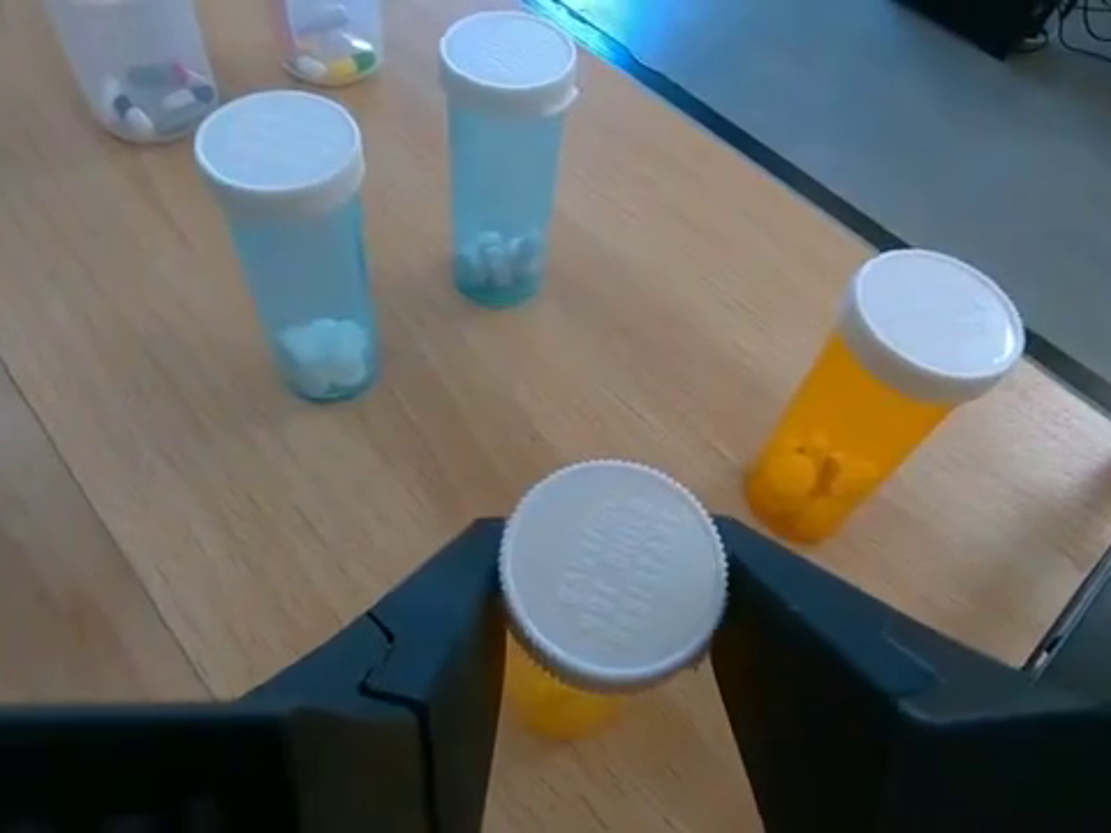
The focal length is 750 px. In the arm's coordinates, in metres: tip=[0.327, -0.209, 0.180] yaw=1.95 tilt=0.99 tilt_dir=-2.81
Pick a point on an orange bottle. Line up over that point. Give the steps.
Orange bottle: at (602, 595)
Going straight down, the gripper lands at: (615, 543)
Gap right in the picture: about -0.005 m
Gap up in the picture: about -0.016 m
Picture right, in the arm's axes = (cos(yaw), sin(yaw)) = (cos(1.95), sin(1.95)) = (-0.370, 0.929)
Picture up, in the arm's axes = (-sin(yaw), cos(yaw)) = (-0.929, -0.370)
Move = gap right * picture right + gap up * picture up = -0.005 * (-0.370, 0.929) + (-0.016) * (-0.929, -0.370) = (0.017, 0.001) m
Goal = tip + move = (0.327, -0.209) + (0.017, 0.001) = (0.344, -0.208) m
Length of the move = sqrt(0.017^2 + 0.001^2) = 0.017 m
Already lined up (within 0.02 m)? 0.017 < 0.02, so yes
